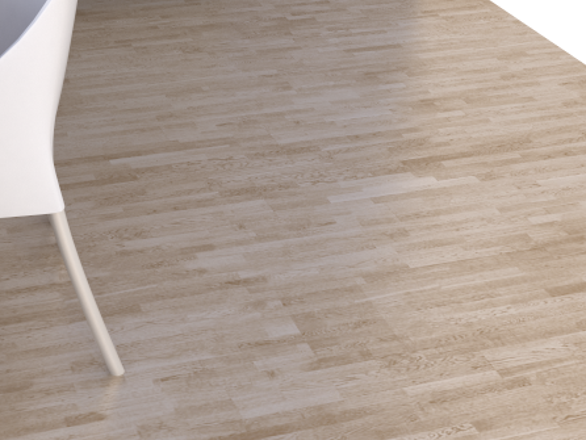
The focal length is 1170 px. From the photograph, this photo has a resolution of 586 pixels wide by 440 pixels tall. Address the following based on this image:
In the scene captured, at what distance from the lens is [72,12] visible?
193cm

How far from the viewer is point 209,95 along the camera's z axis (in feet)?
11.0

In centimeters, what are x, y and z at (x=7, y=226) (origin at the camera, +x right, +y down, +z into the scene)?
(-66, 2, 267)

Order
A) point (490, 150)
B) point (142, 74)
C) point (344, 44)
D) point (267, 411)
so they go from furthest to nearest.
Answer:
point (344, 44) > point (142, 74) > point (490, 150) > point (267, 411)

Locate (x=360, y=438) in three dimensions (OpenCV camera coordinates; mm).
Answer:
(121, 393, 2116)

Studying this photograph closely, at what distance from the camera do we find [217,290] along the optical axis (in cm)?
249

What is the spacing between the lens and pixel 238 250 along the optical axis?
2.64 m

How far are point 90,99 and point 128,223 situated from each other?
0.71 m

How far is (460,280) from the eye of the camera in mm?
2588

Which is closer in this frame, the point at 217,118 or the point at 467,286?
the point at 467,286

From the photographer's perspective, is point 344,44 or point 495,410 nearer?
point 495,410

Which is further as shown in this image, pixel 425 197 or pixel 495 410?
pixel 425 197

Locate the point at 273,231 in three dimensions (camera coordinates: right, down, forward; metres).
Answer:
(-0.05, 0.03, 2.72)

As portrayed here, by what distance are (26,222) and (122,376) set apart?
624mm

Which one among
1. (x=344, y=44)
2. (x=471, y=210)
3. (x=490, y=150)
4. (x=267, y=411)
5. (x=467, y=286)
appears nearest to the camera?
(x=267, y=411)

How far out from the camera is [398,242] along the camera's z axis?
2.71 metres

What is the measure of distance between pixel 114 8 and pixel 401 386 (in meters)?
2.13

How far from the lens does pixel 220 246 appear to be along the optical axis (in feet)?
8.69

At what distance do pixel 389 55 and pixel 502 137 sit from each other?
607 mm

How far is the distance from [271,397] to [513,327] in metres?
0.56

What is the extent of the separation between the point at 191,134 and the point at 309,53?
2.27ft

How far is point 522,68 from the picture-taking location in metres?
3.64

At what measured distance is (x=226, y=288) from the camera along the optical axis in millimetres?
2506
